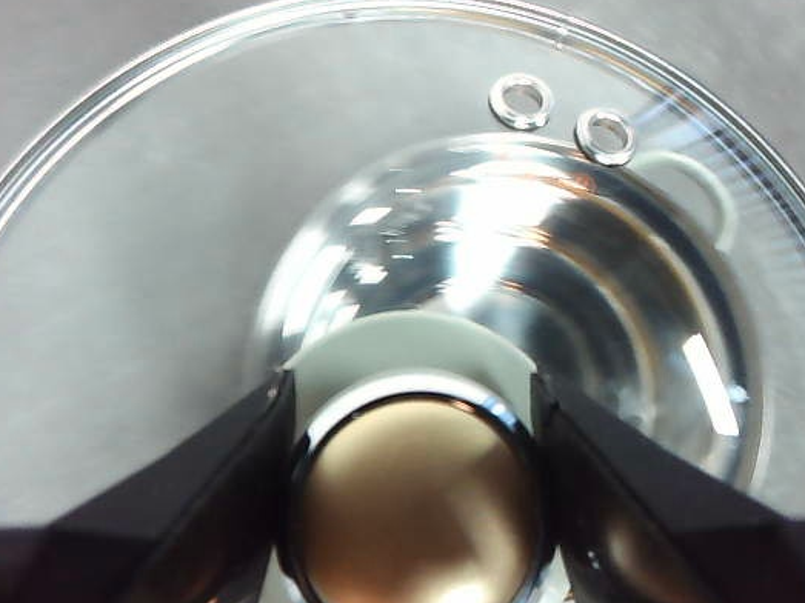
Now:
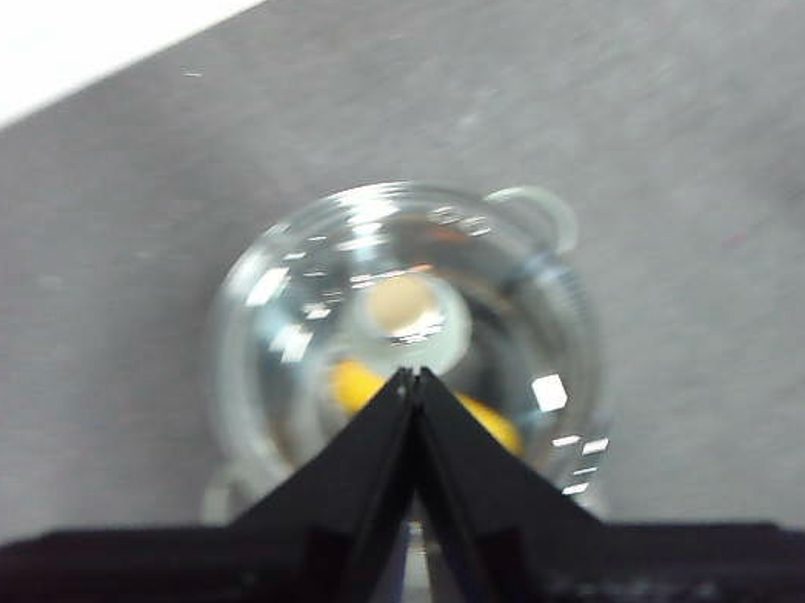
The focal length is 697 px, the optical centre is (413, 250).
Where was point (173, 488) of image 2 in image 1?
hidden
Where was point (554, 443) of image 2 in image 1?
hidden
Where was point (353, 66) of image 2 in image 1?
out of view
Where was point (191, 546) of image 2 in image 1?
on the gripper
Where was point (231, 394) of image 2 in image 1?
hidden
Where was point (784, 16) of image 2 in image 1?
out of view
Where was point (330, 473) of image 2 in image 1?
on the gripper
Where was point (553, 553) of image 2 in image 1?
on the gripper
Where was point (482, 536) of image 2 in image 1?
on the gripper
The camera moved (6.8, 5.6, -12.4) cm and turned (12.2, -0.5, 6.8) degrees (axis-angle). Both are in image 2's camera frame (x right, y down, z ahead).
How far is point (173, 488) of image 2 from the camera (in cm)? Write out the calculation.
In image 1: hidden, so can't triangulate
Depth: about 52.9 cm
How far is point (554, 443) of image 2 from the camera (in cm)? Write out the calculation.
In image 1: hidden, so can't triangulate
Depth: about 40.6 cm
